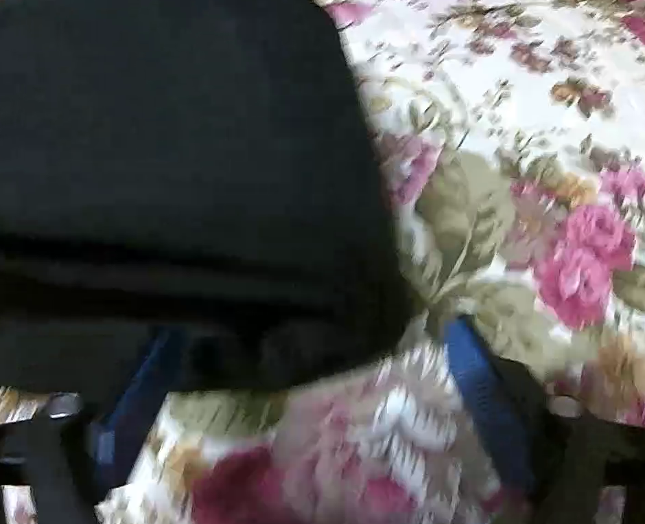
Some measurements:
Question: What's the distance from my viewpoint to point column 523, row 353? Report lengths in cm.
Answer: 12.6 centimeters.

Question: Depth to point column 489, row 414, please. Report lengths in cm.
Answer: 8.0 centimeters.

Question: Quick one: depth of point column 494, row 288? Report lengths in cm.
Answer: 14.4 centimeters.

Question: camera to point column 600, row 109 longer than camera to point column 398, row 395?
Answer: Yep.

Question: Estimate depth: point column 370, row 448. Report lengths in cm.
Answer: 12.2 centimeters.

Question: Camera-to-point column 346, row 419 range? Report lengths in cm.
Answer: 12.8 centimeters.

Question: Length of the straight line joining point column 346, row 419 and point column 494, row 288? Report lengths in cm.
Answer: 6.9 centimeters.

